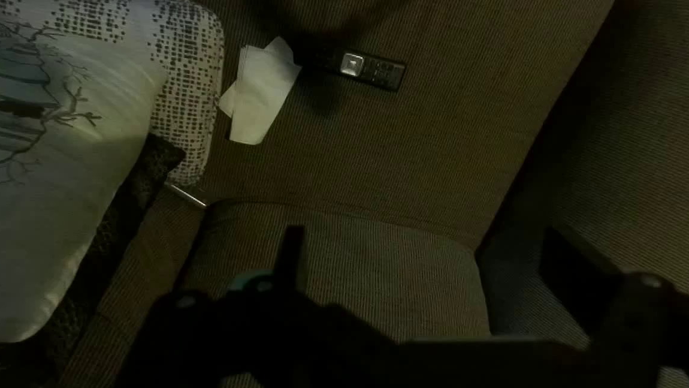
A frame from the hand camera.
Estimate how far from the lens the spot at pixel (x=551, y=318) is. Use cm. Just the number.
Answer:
80.4
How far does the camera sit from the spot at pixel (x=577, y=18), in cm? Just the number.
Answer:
77.7
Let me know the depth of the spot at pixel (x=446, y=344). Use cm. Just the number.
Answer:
9.4
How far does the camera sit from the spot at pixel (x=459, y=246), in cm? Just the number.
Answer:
97.0
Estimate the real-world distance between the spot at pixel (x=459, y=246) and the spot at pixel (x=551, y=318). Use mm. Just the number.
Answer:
235
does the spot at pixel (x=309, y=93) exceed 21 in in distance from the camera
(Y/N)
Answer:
Y
